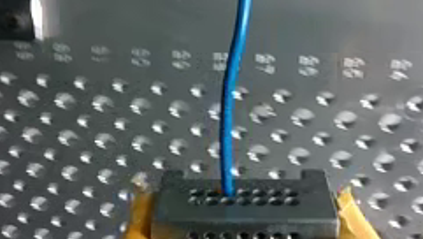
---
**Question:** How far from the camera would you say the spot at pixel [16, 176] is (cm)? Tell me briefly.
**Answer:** 29.1cm.

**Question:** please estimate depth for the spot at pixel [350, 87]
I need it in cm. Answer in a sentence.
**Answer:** I'd say 23.8cm.

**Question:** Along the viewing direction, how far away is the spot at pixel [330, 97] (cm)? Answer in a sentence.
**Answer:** It's 24.1cm away.

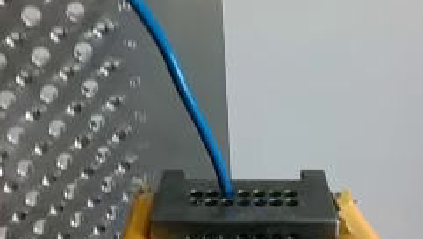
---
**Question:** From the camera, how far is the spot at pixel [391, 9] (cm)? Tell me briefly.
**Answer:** Somewhere near 105.4cm.

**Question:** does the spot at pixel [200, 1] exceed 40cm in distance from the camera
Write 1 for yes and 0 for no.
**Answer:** 0

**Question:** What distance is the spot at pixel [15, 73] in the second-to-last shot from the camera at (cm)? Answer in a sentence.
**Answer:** The camera is 27.1cm from the spot at pixel [15, 73] in the second-to-last shot.

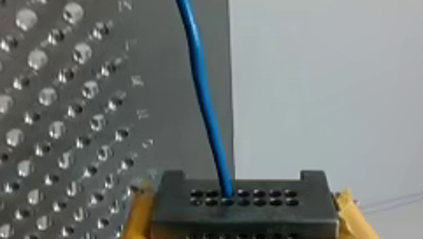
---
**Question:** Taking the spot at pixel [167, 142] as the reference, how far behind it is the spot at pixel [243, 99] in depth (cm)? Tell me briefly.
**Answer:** Something like 82.4cm.

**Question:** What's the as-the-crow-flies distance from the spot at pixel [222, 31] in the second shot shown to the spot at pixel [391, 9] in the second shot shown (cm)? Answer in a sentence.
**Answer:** It comes to 87.0cm.

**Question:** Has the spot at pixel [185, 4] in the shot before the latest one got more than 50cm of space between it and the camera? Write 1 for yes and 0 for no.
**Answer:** 0

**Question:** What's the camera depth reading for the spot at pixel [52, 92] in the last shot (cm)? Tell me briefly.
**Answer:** Around 25.9cm.

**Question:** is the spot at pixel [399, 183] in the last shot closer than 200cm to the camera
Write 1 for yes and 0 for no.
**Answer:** 1

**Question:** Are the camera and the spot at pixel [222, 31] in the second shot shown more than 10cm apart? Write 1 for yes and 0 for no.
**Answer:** 1

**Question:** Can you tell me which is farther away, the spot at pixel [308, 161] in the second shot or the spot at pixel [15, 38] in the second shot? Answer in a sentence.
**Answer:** The spot at pixel [308, 161] in the second shot is deeper.

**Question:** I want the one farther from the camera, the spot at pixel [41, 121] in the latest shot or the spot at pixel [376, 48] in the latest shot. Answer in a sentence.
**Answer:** I'd go with the spot at pixel [376, 48] in the latest shot.

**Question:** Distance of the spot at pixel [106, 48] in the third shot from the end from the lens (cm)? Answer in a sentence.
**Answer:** The depth is 25.7cm.

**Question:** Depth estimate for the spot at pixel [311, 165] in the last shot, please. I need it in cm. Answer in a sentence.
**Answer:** The spot at pixel [311, 165] in the last shot sits about 127.1cm away.

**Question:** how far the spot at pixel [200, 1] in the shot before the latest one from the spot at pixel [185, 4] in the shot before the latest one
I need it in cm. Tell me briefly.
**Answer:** 0.8cm or so.

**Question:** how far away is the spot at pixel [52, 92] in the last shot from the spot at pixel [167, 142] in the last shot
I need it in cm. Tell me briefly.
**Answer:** Around 6.8cm.

